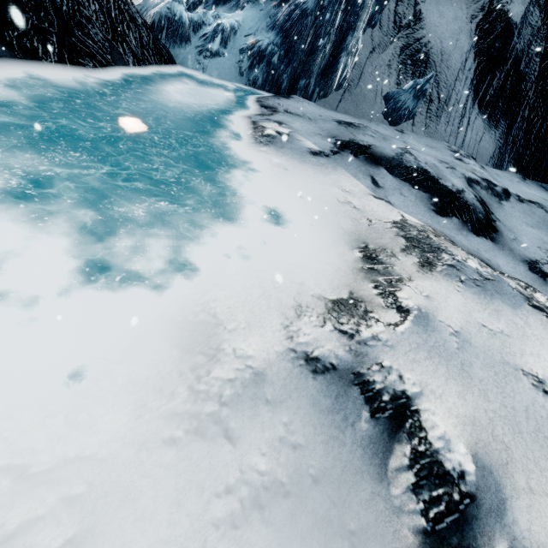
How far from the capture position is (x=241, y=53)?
10.1 meters

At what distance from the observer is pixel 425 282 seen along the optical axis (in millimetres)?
3951

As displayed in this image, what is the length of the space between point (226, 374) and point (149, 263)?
5.50 ft

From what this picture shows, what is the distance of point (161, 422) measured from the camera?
2.05 metres

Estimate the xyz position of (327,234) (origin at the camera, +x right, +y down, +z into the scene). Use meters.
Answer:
(0.91, -0.68, 4.65)

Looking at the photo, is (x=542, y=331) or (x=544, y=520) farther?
(x=542, y=331)

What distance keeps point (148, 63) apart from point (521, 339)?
10.6 m

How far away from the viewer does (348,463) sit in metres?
2.17

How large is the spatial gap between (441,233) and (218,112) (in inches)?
257

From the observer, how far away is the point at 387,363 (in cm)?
281

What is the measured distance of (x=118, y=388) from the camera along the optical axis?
2.16 meters

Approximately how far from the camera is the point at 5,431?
183 cm

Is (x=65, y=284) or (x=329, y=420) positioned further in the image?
(x=65, y=284)

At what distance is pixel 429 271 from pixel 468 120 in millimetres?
12638

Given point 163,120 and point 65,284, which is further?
point 163,120

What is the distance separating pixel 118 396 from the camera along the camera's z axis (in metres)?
2.12

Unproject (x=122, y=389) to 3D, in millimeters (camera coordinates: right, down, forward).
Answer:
(-1198, 908, 2160)

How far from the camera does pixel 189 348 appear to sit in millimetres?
2498

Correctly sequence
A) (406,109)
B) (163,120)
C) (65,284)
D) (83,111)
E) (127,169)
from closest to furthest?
1. (65,284)
2. (127,169)
3. (83,111)
4. (163,120)
5. (406,109)

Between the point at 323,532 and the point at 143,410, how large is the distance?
1.53 meters

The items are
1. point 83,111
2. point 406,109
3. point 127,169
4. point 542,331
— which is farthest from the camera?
point 406,109

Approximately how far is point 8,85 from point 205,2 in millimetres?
9952

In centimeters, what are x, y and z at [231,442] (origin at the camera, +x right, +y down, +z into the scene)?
(-32, 127, 206)
